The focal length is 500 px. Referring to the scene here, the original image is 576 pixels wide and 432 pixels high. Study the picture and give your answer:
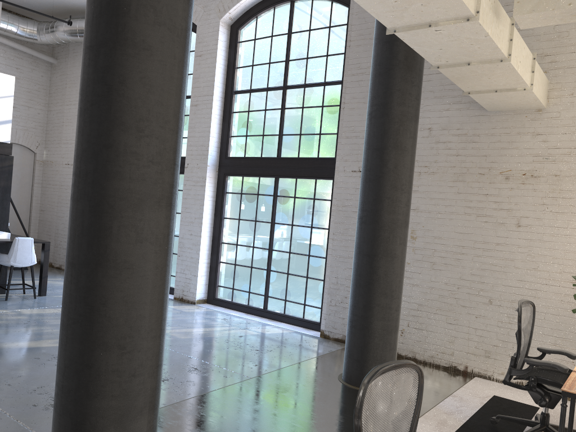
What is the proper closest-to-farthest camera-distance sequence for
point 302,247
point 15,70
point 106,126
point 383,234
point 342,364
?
point 106,126, point 383,234, point 342,364, point 302,247, point 15,70

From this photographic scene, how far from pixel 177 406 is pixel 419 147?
4.06 m

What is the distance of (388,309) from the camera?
4879 millimetres

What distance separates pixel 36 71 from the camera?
439 inches

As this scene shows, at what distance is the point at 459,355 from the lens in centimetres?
575

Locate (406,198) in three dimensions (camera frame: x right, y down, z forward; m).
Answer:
(1.17, -0.24, 4.91)

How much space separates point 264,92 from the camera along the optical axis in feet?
26.4

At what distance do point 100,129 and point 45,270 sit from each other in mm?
6390

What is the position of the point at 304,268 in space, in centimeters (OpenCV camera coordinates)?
(24, 67, 745)

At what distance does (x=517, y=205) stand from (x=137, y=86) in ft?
14.7

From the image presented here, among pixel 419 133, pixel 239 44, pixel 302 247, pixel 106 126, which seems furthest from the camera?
pixel 239 44

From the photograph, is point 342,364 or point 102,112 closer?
point 102,112

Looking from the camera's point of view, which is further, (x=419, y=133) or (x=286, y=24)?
(x=286, y=24)

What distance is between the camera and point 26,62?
35.9ft

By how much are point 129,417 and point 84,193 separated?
111 centimetres

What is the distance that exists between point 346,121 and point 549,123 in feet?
8.17

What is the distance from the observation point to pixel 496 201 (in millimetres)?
5571

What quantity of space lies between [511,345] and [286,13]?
227 inches

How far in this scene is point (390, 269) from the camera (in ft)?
16.0

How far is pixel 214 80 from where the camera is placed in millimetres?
8275

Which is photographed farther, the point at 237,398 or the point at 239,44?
the point at 239,44

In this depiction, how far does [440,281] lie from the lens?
5912mm

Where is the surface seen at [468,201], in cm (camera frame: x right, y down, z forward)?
(208, -26, 576)
